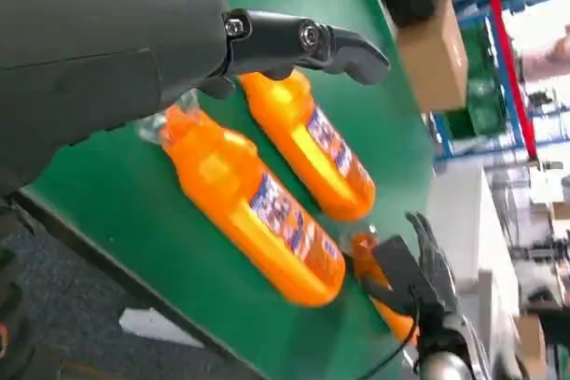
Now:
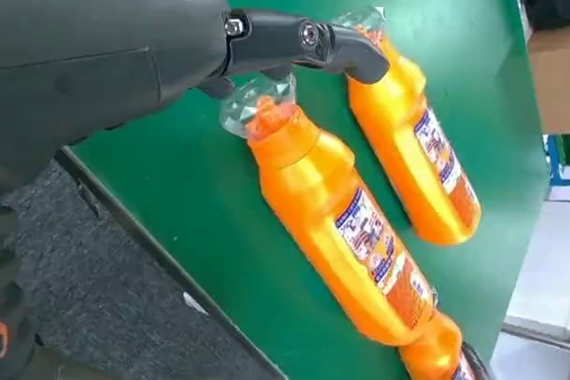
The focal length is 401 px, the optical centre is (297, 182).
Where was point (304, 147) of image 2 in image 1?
[212, 144]
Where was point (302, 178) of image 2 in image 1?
[215, 170]
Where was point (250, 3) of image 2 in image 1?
hidden
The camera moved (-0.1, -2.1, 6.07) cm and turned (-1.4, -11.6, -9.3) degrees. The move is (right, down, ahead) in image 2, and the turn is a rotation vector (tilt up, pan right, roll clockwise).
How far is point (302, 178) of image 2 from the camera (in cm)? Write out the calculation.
Match in image 1: (215, 170)
Lens distortion: small
Without the rotation = (215, 170) rotated by (1.4, 11.6, 9.3) degrees = (301, 154)
Shift in y = 154 - 178 = -24 px
Pixels from centre = 154 - 182 = -28 px
Depth = (focal length * move down - pixels from centre * move ahead) / shift = (401 * (-2.1) - (-28) * 6.07) / (-24) = (-842.1 - (-169.96)) / (-24) = -672.14 / (-24) = 28.0 cm
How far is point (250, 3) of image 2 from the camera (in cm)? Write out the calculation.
Match in image 1: hidden, so can't triangulate
Depth: about 31.7 cm
